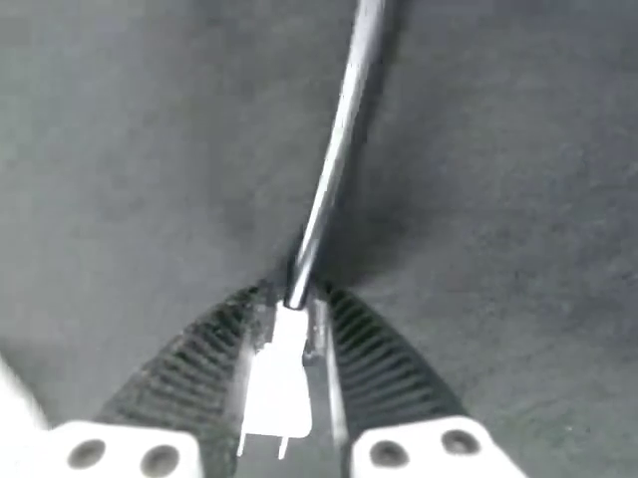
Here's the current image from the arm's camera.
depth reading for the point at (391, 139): 0.12 metres
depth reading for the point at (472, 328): 0.14 metres
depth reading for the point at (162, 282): 0.14 metres
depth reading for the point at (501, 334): 0.14 metres
